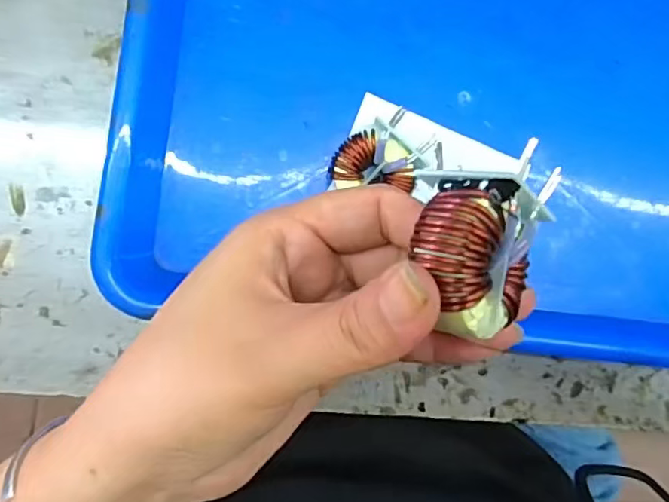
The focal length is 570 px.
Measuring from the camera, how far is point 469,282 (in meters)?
0.137

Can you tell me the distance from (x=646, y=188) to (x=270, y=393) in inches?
9.55

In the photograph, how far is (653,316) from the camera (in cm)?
27.3

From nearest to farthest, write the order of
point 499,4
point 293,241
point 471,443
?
point 293,241 < point 499,4 < point 471,443

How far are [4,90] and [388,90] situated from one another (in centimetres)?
18.9

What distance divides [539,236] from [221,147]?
0.171 meters

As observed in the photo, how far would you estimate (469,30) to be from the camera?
0.291 m

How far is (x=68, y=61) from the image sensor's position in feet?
0.940

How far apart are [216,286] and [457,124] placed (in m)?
0.174

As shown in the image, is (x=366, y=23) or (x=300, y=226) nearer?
(x=300, y=226)

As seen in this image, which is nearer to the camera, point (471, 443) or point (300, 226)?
point (300, 226)

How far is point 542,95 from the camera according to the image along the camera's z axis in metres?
0.301

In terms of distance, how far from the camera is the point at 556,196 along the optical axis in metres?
0.299

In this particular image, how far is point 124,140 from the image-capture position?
26.2 centimetres

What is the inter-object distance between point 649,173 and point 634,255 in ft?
0.152

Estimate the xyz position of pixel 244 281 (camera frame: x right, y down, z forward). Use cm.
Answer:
(-2.6, 0.8, 17.3)

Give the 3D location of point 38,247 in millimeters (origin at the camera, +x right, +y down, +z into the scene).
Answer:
(-143, -3, 289)

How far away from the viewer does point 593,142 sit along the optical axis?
30.3cm

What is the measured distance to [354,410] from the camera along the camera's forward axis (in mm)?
298

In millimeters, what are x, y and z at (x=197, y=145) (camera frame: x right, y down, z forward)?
(-67, -53, 286)

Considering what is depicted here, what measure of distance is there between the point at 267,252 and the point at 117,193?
117mm

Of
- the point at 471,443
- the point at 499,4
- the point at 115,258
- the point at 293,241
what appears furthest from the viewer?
the point at 471,443

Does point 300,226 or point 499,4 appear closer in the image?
point 300,226
